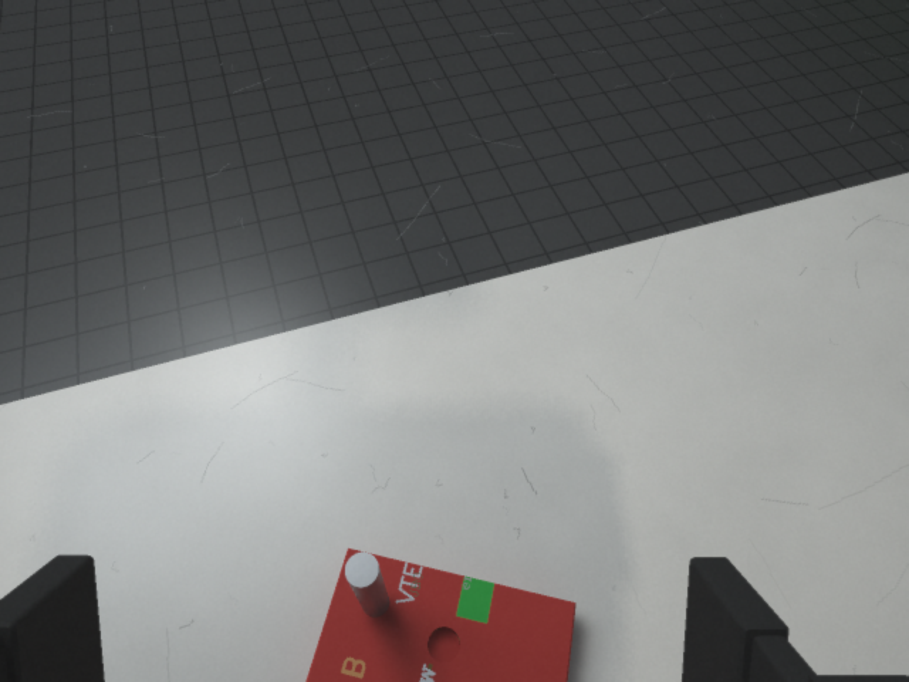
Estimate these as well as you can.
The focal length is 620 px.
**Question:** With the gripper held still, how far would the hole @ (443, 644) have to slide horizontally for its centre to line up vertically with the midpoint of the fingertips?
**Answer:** roughly 1.0 centimetres

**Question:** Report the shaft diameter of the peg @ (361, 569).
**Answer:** roughly 0.7 centimetres

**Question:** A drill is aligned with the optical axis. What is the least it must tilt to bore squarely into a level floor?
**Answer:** roughly 34 deg

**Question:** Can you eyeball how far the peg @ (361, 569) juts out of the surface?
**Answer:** roughly 3.6 centimetres

